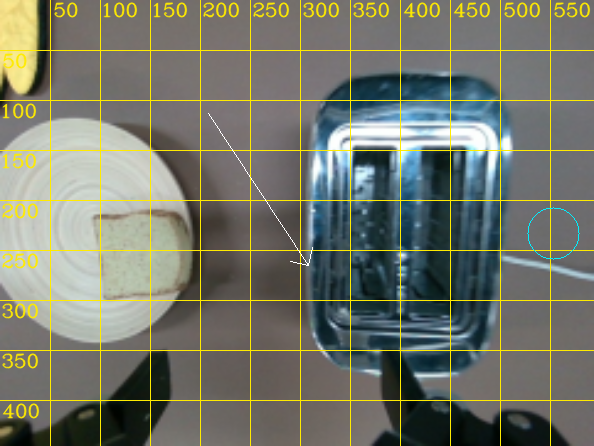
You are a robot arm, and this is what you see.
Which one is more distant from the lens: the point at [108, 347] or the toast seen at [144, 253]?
point at [108, 347]

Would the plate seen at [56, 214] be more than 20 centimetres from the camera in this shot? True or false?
true

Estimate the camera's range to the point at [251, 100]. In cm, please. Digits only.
46.1

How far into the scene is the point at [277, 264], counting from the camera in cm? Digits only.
48.8

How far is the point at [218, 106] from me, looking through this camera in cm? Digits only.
46.8

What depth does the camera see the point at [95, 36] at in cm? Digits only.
47.6

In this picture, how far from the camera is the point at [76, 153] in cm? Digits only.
47.3

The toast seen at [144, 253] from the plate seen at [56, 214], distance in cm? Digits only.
15.6

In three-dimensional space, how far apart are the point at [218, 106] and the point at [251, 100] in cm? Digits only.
4.4

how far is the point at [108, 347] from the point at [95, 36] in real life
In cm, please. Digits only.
44.2

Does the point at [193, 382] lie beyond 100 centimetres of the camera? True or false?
false

